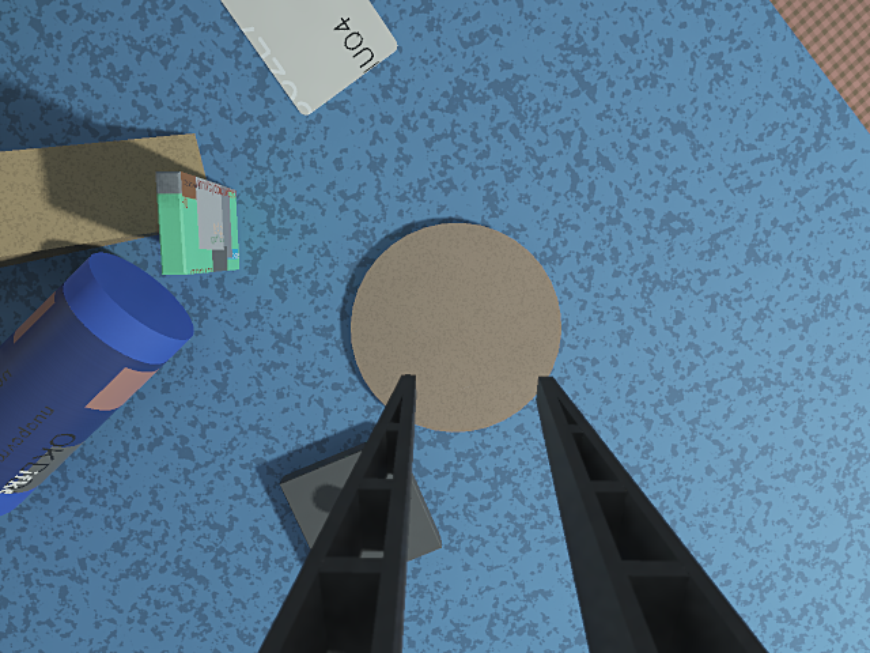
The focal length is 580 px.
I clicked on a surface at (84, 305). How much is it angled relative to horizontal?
roughly 16 degrees
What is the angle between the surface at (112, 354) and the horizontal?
roughly 30 degrees
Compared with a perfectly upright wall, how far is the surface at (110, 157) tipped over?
roughly 65 degrees
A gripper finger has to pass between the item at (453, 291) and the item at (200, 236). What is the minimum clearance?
roughly 0.056 m
